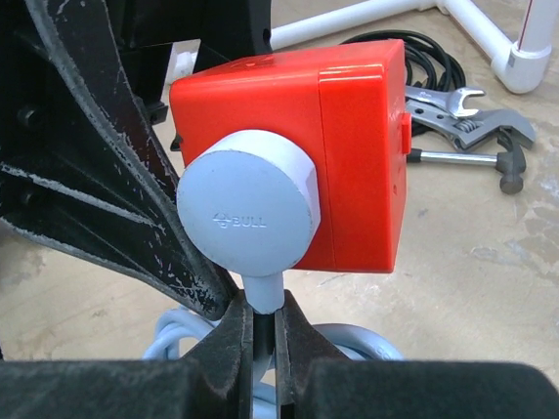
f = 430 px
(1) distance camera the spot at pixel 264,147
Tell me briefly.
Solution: It's 98 mm away.
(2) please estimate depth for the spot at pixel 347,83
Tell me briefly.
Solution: I'd estimate 97 mm.
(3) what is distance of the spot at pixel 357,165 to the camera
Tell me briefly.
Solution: Its depth is about 105 mm.
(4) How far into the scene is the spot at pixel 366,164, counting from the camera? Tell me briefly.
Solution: 105 mm, roughly.
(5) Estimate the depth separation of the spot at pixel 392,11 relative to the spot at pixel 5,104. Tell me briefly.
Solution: 434 mm.
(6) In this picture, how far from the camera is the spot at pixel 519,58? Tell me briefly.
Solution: It's about 401 mm away.
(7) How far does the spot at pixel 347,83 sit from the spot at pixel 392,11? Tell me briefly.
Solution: Somewhere around 513 mm.
